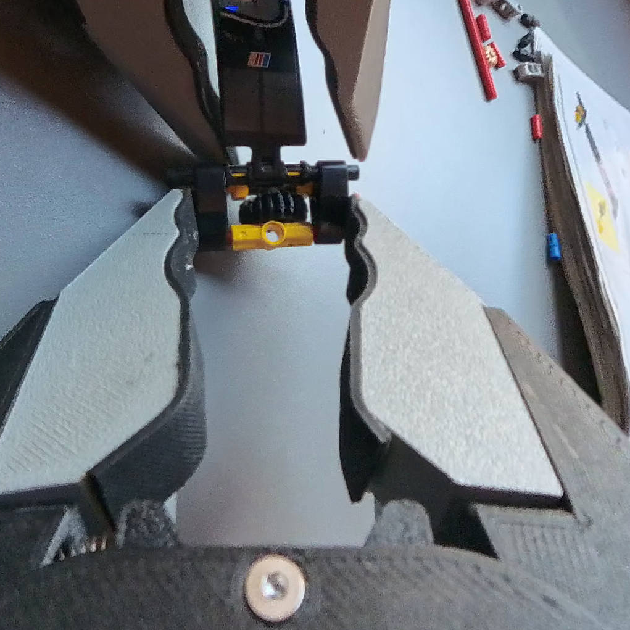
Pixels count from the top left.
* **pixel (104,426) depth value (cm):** 7.0
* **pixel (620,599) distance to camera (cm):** 6.1
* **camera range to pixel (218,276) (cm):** 15.1
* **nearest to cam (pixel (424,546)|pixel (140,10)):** pixel (424,546)
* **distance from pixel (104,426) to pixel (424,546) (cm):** 4.4
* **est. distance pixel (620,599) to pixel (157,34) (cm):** 13.2
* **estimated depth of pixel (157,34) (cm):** 11.1
